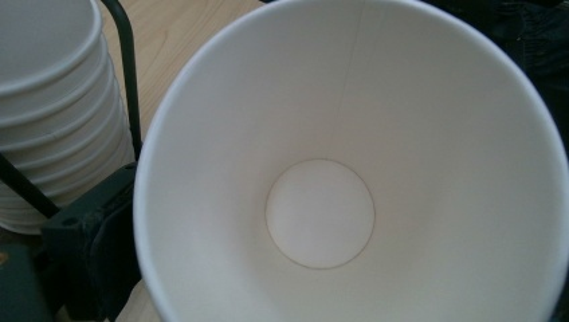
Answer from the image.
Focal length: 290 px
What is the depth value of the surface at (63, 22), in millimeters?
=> roughly 103 millimeters
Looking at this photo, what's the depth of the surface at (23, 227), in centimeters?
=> roughly 16.4 centimeters
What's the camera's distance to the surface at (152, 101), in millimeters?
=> roughly 268 millimeters
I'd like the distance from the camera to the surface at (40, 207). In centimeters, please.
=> roughly 14.0 centimeters
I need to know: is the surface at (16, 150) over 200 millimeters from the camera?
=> no
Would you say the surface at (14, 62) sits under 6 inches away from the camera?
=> yes
